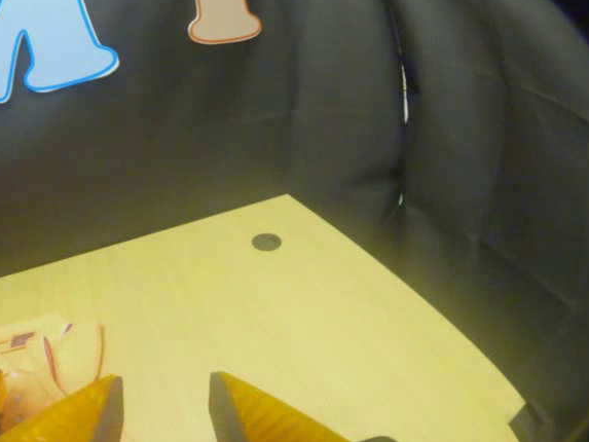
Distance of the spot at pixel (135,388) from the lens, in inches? Roughly 12.5 in from the viewpoint.
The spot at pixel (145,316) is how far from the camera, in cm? Its depth is about 43.6 cm.
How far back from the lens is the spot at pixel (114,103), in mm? 472 mm, roughly.
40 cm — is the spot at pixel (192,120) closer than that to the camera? No
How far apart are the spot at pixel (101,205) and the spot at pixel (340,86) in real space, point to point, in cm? Looks like 56.8 cm.
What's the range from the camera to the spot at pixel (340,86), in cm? 65.6 cm from the camera.
